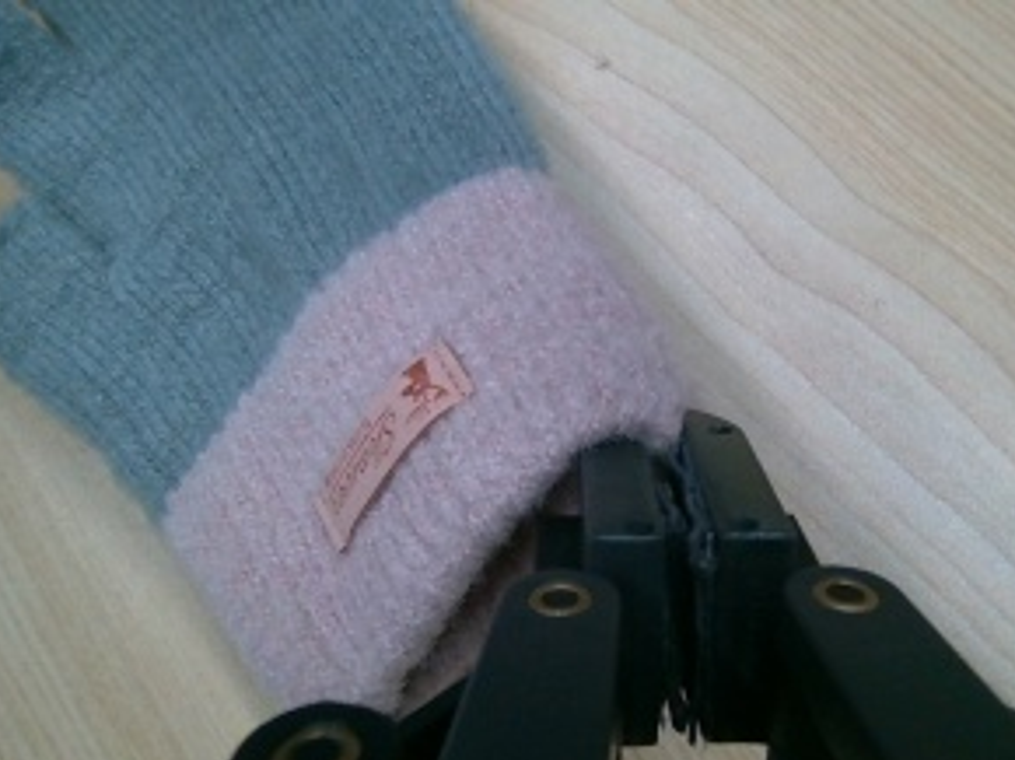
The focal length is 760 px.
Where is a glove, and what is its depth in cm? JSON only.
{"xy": [288, 236], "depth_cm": 16.4}
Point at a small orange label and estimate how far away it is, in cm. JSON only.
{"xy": [428, 390], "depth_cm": 11.8}
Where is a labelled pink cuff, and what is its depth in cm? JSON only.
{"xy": [341, 611], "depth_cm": 11.8}
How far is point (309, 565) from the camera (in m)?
0.126
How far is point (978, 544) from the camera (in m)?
0.155
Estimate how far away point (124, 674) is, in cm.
15.9
